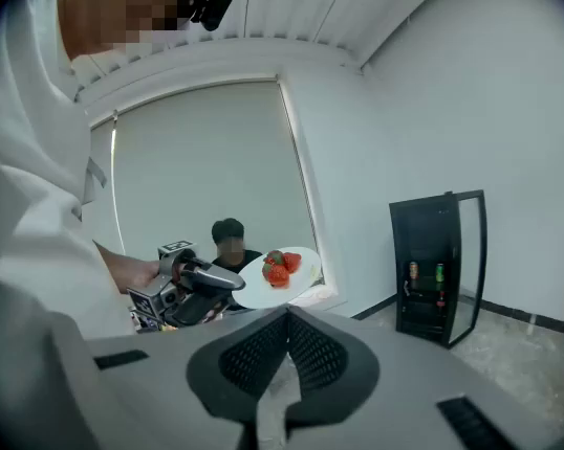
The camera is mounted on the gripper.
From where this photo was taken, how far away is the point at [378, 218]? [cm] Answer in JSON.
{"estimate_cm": 131.2}
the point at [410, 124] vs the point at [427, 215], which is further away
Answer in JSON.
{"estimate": "point at [410, 124]"}
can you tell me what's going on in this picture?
a person in white holds a gripper near a white plate with red food on it, while someone with dark hair is in the background and a small black fridge stands open by the wall.
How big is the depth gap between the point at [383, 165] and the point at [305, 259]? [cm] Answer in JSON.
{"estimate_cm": 108.0}
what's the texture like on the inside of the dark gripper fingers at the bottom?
they have a grid of small bumps or holes.
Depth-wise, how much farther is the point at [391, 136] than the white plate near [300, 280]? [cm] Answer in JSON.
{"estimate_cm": 114.3}
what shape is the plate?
the plate is round.
